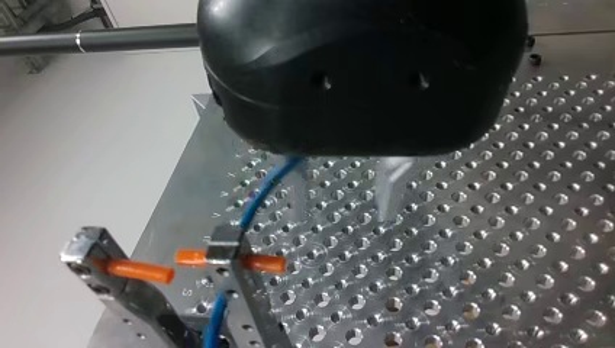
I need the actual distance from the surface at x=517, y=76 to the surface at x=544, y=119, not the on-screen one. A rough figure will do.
Roughly 58mm.

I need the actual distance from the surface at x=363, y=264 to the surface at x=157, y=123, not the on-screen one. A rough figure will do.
Roughly 1485mm.

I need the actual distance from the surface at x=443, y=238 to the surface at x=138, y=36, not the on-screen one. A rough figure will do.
Roughly 500mm.

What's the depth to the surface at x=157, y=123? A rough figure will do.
About 1602mm.

